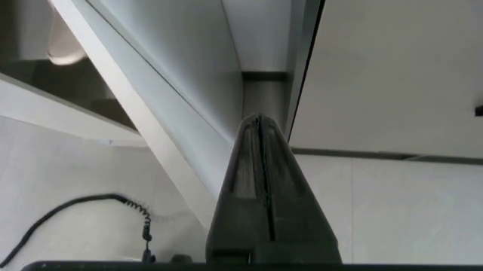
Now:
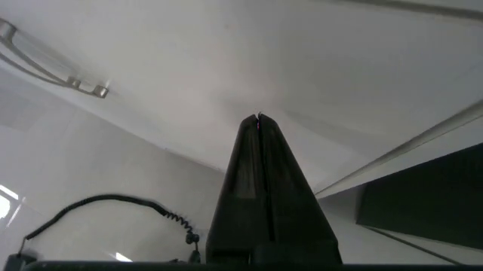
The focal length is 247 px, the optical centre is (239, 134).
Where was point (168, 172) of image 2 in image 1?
[115, 165]
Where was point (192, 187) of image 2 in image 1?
[140, 170]
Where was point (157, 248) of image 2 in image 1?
[125, 232]
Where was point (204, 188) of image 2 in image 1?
[151, 168]
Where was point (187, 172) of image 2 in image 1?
[132, 159]
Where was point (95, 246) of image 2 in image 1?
[69, 250]
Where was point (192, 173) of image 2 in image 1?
[136, 159]
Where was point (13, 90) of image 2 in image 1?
out of view
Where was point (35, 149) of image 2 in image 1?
out of view
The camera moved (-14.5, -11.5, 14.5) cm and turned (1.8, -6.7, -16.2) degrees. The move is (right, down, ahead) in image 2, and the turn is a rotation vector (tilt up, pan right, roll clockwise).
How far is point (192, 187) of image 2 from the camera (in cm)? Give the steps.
Same point in image 1: (140, 170)
Lens distortion: small
With the camera's turn undone = (140, 170) rotated by (-1.8, 6.7, 16.2) degrees = (165, 152)
Shift in y = 152 - 187 = -35 px
Pixels from centre = 152 - 134 = 18 px
Depth = (focal length * move down - pixels from centre * move ahead) / shift = (247 * (-11.5) - 18 * 14.5) / (-35) = (-2840.5 - 261) / (-35) = -3101.5 / (-35) = 88.6 cm
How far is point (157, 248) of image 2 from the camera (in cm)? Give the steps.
Same point in image 1: (125, 232)
Lens distortion: small
With the camera's turn undone = (125, 232) rotated by (-1.8, 6.7, 16.2) degrees = (135, 205)
Shift in y = 205 - 248 = -43 px
Pixels from centre = 205 - 134 = 71 px
Depth = (focal length * move down - pixels from centre * move ahead) / shift = (247 * (-11.5) - 71 * 14.5) / (-43) = (-2840.5 - 1029.5) / (-43) = -3870 / (-43) = 90.0 cm
